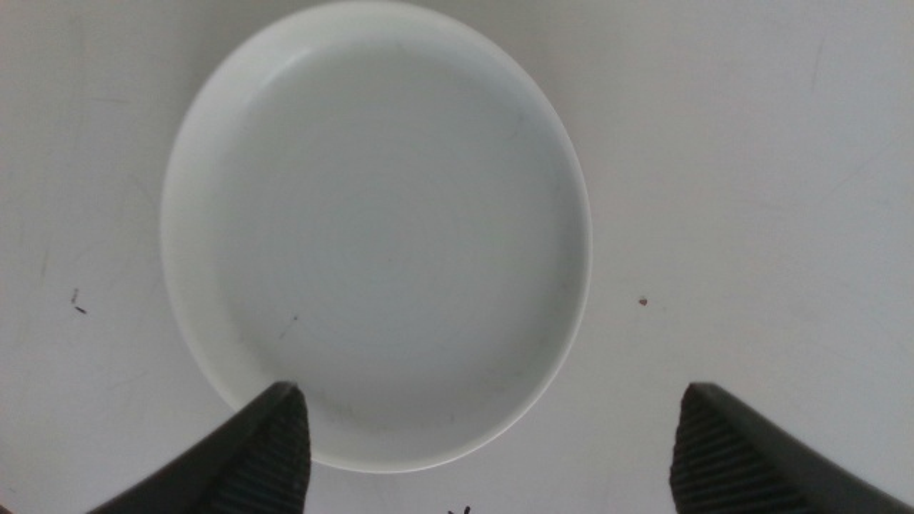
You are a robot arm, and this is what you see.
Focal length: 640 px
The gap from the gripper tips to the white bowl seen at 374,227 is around 17.6 cm.
